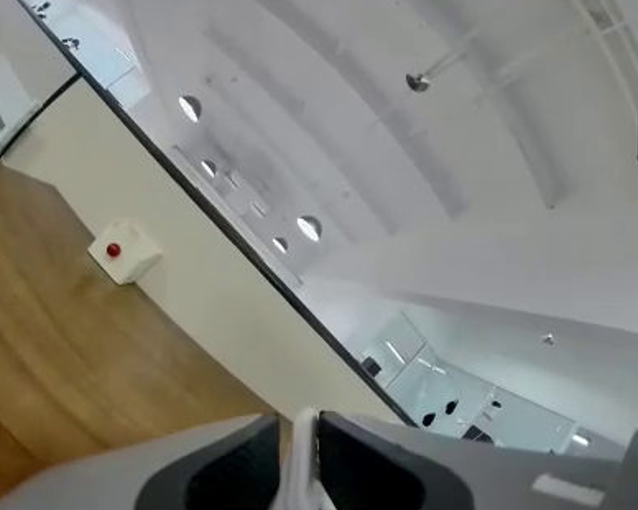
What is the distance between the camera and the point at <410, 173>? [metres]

3.523 metres.

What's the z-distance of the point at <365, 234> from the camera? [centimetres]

474.4 centimetres.

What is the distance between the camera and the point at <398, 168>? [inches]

141.8 inches.

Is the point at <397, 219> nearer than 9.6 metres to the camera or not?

Yes.

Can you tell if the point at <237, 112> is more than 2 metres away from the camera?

Yes.

